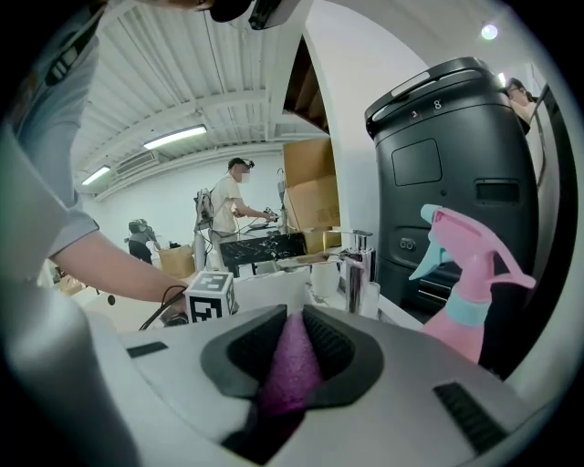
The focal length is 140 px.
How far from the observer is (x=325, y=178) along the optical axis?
85.5 cm

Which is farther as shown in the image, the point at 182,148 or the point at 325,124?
the point at 182,148

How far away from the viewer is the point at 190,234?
2.910 meters

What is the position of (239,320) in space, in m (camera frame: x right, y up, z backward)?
(-0.034, -0.052, -0.074)

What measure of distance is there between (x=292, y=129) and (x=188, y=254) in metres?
3.479

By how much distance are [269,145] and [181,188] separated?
238.8cm

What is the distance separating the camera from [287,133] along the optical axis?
8.205 ft

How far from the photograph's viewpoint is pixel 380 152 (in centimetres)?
42.2

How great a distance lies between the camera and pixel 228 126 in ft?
6.918

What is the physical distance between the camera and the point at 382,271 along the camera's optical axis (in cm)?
48.1

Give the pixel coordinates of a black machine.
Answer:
[457, 165]

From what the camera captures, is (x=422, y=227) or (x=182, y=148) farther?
(x=182, y=148)

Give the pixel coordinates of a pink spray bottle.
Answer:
(470, 284)

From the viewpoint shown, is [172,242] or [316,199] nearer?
[316,199]

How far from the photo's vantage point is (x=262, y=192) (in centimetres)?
318.9

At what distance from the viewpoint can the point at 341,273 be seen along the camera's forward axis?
0.318 m

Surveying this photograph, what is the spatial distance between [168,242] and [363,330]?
424.8 cm

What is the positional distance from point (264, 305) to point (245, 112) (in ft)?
9.756

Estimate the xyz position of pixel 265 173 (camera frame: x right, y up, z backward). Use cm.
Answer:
(-69.8, 154.2, -315.0)

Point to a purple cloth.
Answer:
(294, 360)
